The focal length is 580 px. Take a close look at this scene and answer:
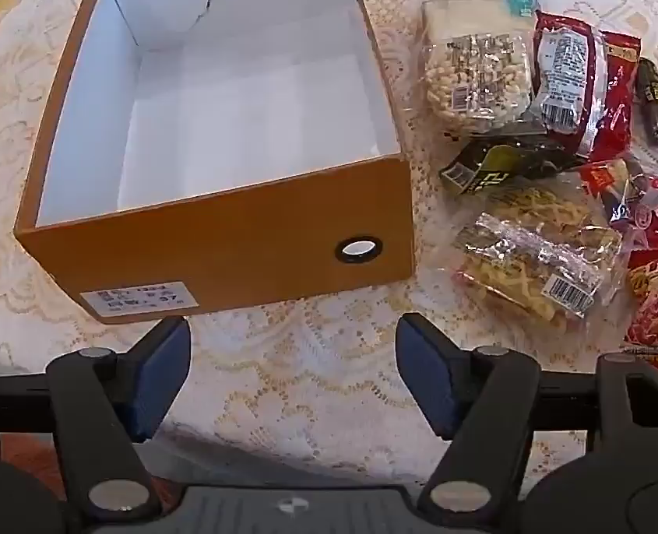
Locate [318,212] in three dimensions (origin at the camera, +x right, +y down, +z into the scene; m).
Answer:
(-0.005, -0.027, 0.290)

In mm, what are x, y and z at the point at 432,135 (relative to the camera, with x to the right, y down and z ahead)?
(77, -95, 416)

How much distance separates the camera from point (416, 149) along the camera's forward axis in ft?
1.342

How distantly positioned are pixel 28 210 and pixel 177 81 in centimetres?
24.4

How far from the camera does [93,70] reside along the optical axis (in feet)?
1.323

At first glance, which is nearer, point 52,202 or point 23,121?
point 52,202

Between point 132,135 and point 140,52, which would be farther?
point 140,52

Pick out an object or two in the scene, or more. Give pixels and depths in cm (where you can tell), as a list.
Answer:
- orange box (211,245): 30.2 cm
- dark sausage stick (656,105): 37.5 cm
- lace-covered table (304,393)
- red packet (589,82): 36.5 cm

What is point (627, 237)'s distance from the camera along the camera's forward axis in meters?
0.331

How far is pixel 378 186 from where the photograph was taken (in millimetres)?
278

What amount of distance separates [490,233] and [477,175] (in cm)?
3.8

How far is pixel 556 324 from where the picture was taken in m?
0.314

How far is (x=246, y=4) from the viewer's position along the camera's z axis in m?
0.485

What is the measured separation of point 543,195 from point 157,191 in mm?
279

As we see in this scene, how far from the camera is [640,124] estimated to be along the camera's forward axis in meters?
0.391

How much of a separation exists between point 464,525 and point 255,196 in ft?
0.737

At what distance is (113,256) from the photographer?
0.984 feet

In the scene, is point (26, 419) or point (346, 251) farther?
point (346, 251)
